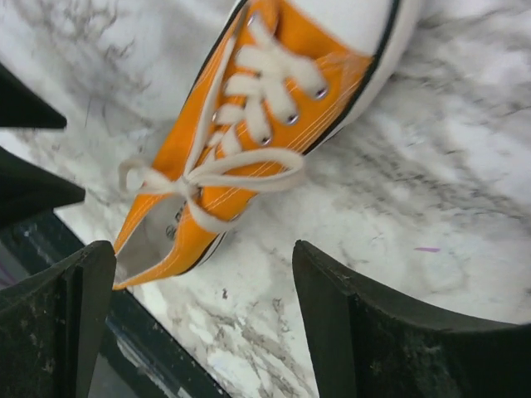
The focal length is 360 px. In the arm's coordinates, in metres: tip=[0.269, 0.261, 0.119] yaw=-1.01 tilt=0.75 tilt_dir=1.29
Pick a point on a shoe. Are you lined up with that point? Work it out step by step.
Shoe: pixel (299, 65)
Spot straight below the gripper: (294, 183)
Offset right in the picture ~ 0.019 m
Offset up in the picture ~ 0.071 m
Picture right, in the arm's axes = (cos(yaw), sin(yaw)) = (cos(-1.01), sin(-1.01)) = (0.532, -0.847)
Picture up, in the arm's axes = (-sin(yaw), cos(yaw)) = (0.847, 0.532)
Move = offset right * picture right + offset up * picture up = 0.019 * (0.532, -0.847) + 0.071 * (0.847, 0.532) = (0.070, 0.022) m
New position = tip + move = (0.269, 0.261) + (0.070, 0.022) = (0.339, 0.283) m
Distance to move = sqrt(0.070**2 + 0.022**2) = 0.073 m
Lined up (within 0.02 m)? 0.073 >= 0.02, so no
